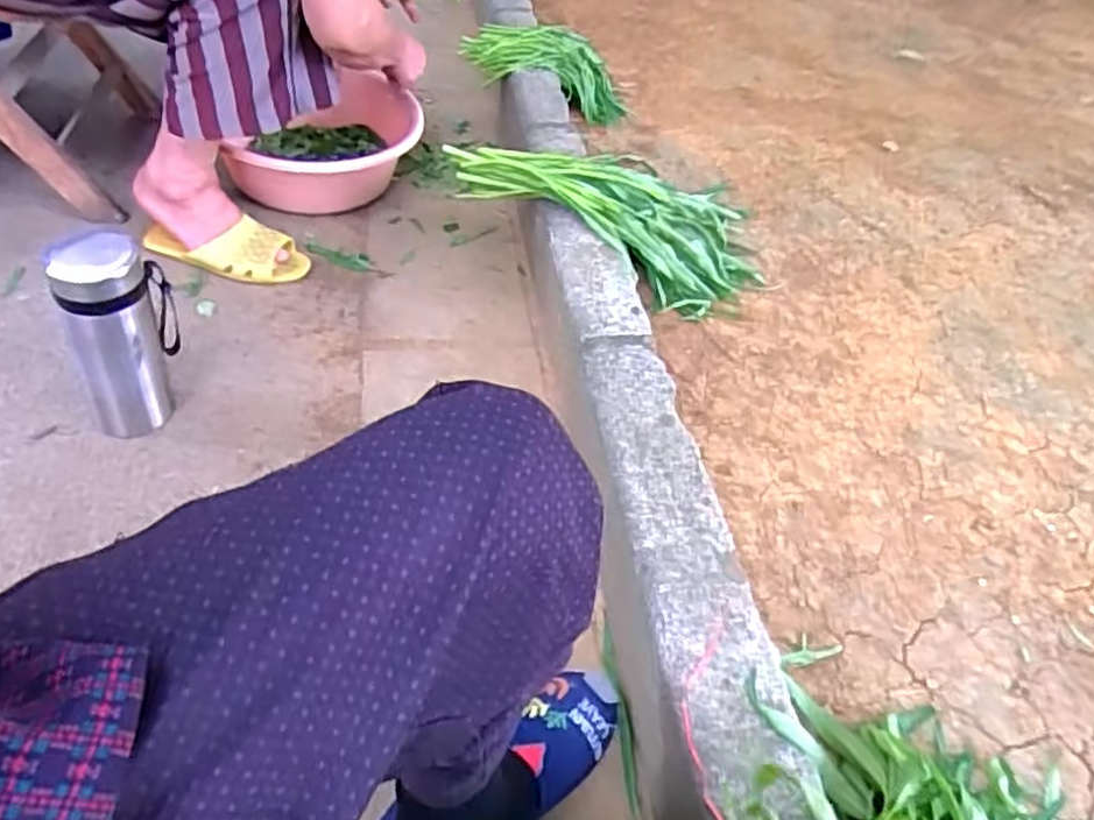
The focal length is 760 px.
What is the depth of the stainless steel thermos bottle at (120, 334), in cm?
82.1
